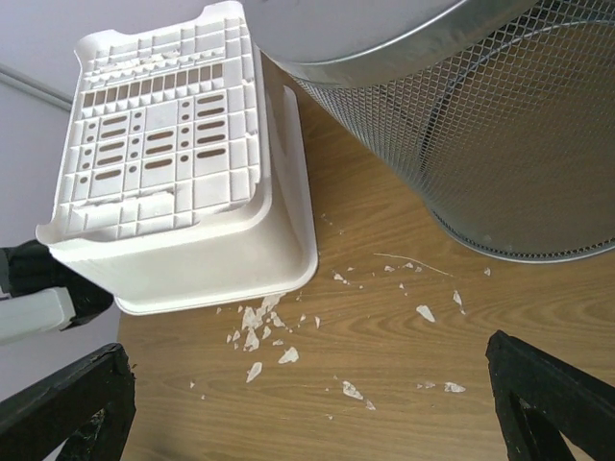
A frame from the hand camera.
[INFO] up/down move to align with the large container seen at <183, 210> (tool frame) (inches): 2.7 down
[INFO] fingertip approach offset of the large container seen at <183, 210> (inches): 10.3
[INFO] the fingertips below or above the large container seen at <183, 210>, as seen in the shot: below
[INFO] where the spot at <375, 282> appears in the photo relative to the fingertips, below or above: above
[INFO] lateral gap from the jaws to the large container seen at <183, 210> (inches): 4.8 to the left
